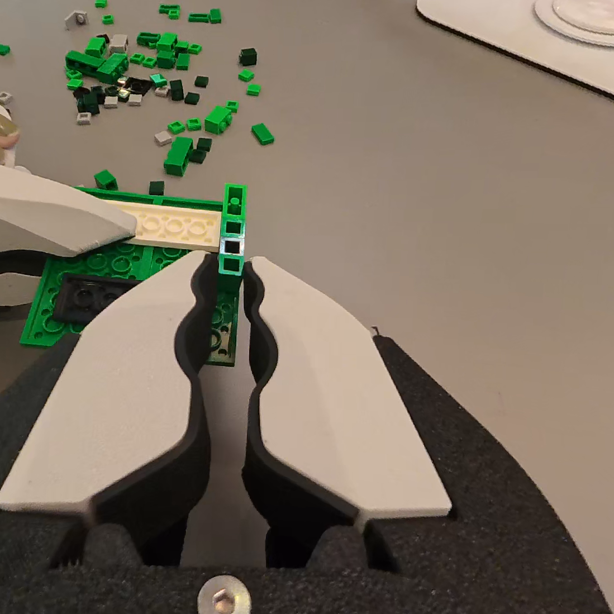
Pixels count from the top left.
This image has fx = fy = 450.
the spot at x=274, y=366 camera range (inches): 3.5
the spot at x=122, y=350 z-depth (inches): 3.3
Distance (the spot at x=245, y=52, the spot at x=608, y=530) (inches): 12.4
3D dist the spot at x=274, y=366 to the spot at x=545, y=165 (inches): 10.2
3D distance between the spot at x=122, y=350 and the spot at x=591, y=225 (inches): 10.1
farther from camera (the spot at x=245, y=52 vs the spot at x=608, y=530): spot at x=245, y=52
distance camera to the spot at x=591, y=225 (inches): 10.3
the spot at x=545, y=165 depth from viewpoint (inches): 11.2
